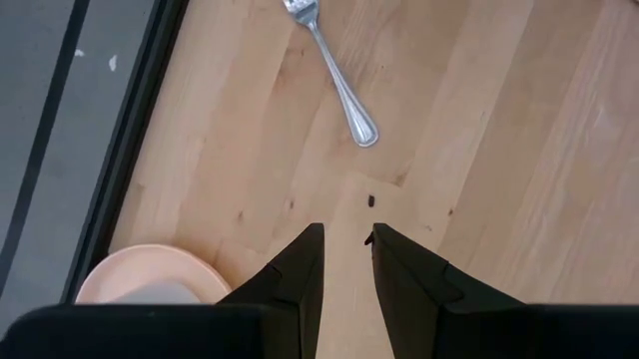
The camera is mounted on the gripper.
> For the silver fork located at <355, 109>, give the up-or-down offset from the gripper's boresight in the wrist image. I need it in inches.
0.8 inches up relative to the gripper axis.
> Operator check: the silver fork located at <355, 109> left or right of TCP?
Right, no doubt.
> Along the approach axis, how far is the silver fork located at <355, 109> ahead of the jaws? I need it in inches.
Close to 7.6 inches.
